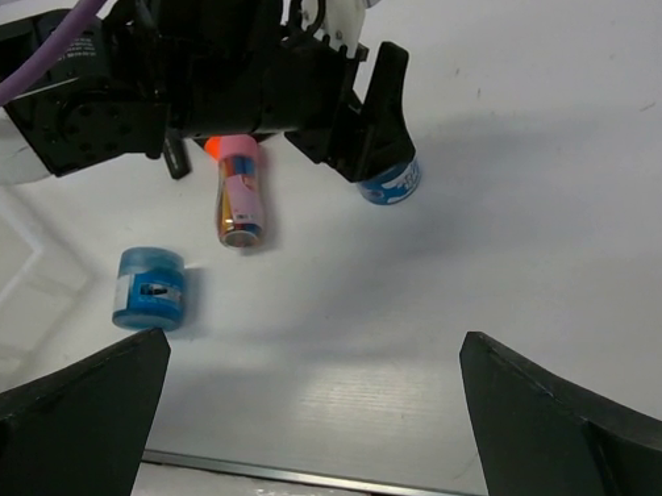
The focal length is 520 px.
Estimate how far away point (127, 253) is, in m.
0.514
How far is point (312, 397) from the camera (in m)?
0.457
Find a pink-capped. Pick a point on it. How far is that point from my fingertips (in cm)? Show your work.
Where the fingertips would meet: pixel (311, 341), depth ≈ 14.9 cm
Pink-capped: pixel (238, 146), depth ≈ 54.3 cm
Ahead = object depth − fingertip depth = 54.3 − 14.9 = 39.4 cm
Right of the fingertips ≈ -9.2 cm
Down from the fingertips ≈ -15.4 cm
Distance = √(ahead² + right² + down²) = √(39.4² + (-9.2)² + (-15.4)²) = 43.3 cm
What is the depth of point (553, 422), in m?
0.087
